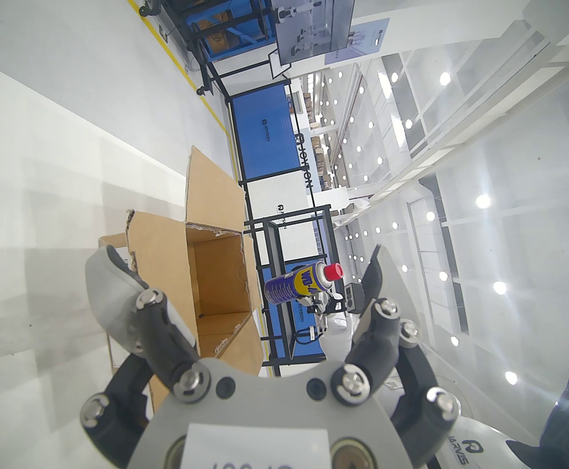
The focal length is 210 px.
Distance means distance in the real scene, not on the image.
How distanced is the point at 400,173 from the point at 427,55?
6.822 feet

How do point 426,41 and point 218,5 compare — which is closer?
point 218,5

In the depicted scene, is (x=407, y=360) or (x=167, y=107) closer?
(x=407, y=360)

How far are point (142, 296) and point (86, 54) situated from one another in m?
1.696

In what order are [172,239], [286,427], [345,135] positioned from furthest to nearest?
[345,135] > [172,239] > [286,427]

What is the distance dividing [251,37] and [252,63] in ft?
1.276

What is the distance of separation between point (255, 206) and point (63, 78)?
2.672 m

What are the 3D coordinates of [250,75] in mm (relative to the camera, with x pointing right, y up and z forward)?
(-341, 2545, 3227)

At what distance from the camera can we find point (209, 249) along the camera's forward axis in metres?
0.625

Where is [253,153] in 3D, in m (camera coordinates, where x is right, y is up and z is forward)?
(-0.310, 1.411, 3.499)

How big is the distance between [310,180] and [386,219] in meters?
3.279

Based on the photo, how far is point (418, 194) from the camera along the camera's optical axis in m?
4.520

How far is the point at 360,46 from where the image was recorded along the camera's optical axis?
2.829 meters

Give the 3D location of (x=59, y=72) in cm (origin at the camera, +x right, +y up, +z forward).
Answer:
(-99.3, 77.7, 87.6)

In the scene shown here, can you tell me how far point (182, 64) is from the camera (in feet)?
7.268

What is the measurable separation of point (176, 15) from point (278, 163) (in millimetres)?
2089

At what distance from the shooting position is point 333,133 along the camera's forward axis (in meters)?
5.697

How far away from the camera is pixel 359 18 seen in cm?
239.0

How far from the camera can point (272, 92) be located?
3.486 metres

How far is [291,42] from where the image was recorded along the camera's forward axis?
88.41 inches

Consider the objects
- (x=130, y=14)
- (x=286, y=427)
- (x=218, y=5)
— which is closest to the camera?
(x=286, y=427)

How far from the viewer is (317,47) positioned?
236.3 centimetres

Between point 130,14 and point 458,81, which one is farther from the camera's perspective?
point 458,81
